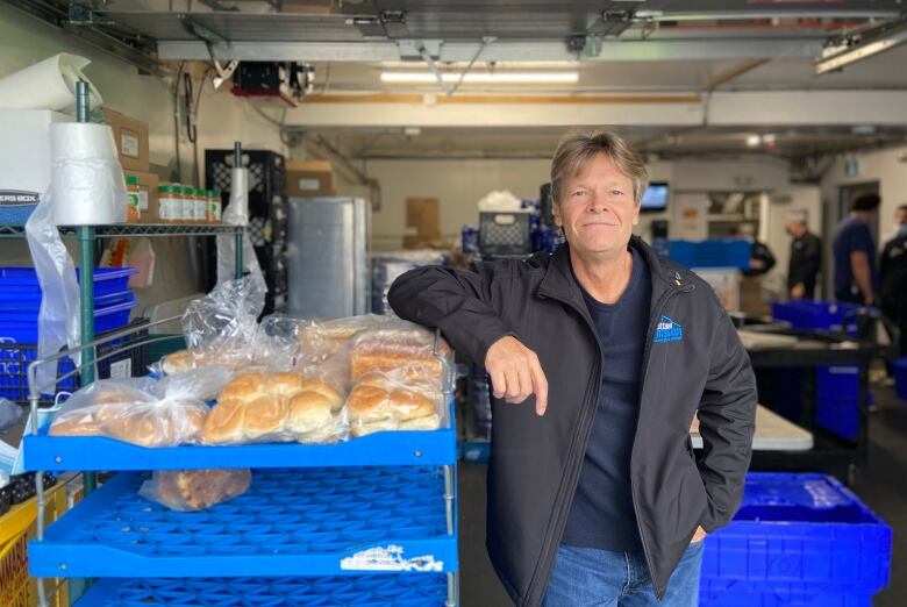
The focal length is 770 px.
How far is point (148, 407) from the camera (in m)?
1.376
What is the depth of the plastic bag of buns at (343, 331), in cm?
182.2
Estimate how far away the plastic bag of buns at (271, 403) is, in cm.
135.2
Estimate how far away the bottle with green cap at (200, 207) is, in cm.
298.9
